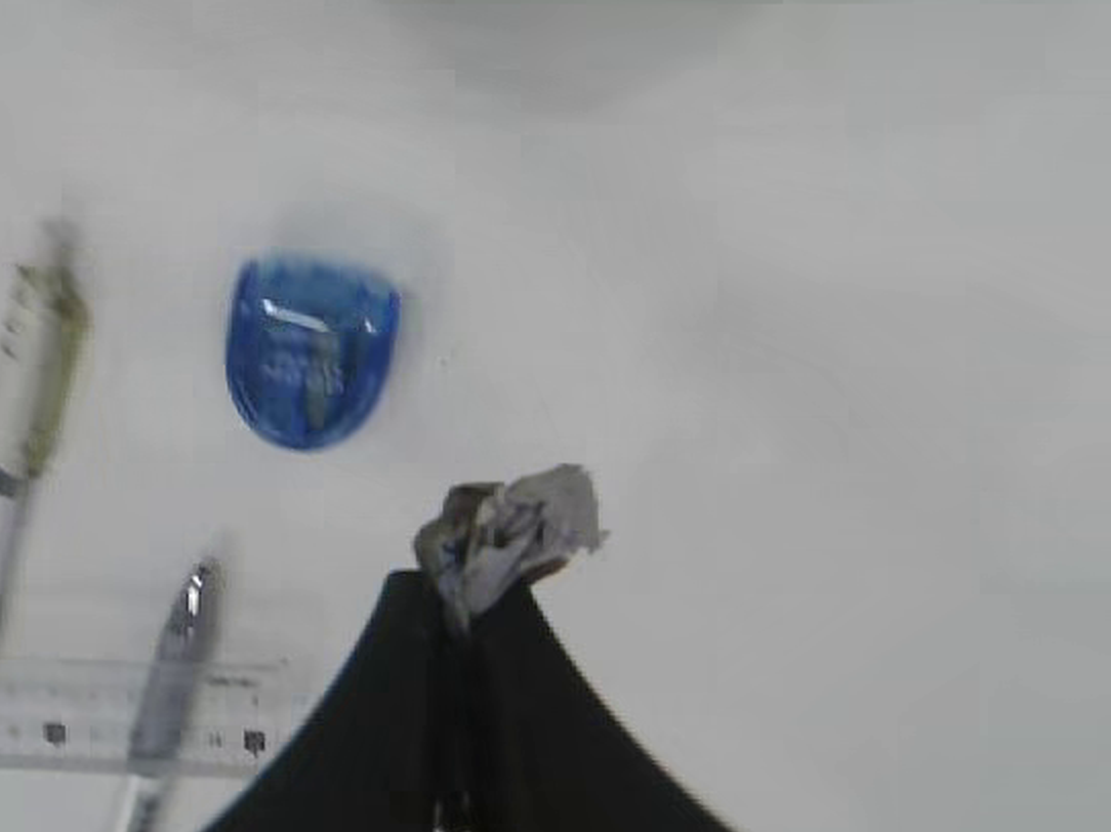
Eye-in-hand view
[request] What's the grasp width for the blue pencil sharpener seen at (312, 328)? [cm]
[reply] A grasp on the blue pencil sharpener seen at (312, 328) requires a jaw opening of about 3.5 centimetres.
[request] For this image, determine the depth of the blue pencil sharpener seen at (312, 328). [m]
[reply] The blue pencil sharpener seen at (312, 328) appears at a camera distance of 0.219 metres.
